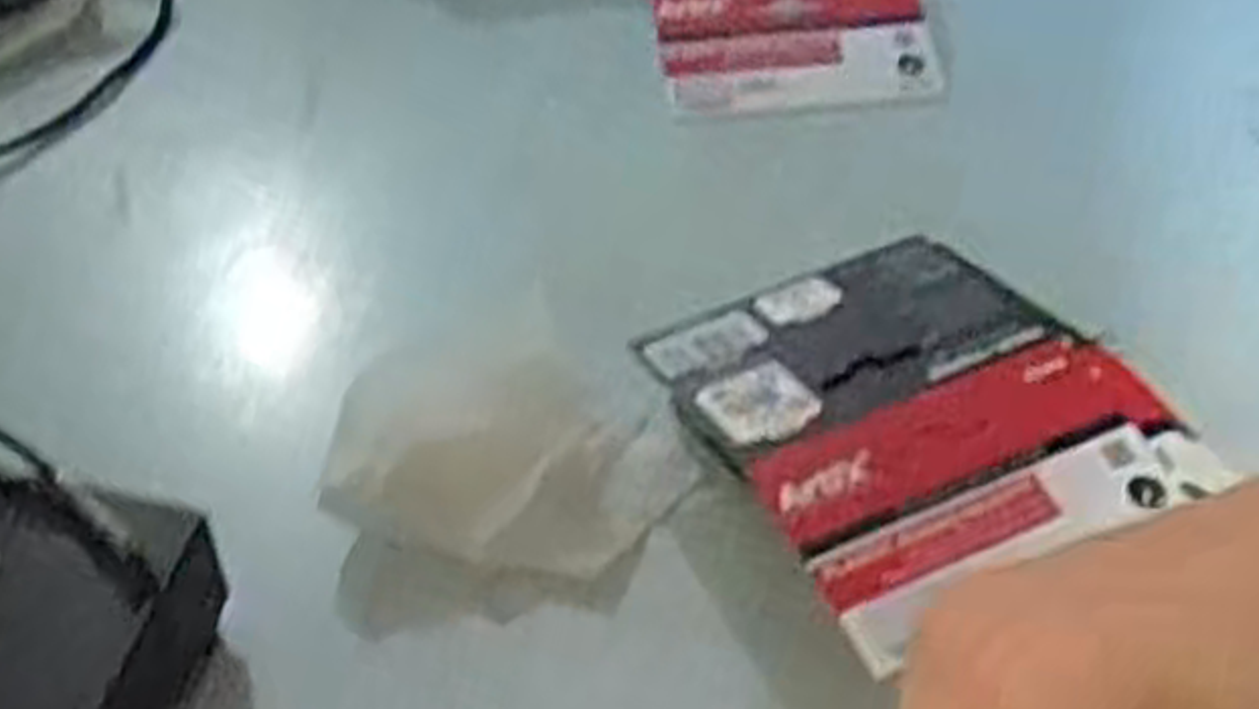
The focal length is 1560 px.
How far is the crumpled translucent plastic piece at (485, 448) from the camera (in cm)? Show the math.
Edge pixels: (344, 400), (678, 505)
Real size ≈ 9.8 cm
Apparent size = √((678 - 344)² + (505 - 400)²) = 350 px
Distance from the camera = focal length × real size / apparent size = 1560 × 9.8 / 350 = 43.7 cm
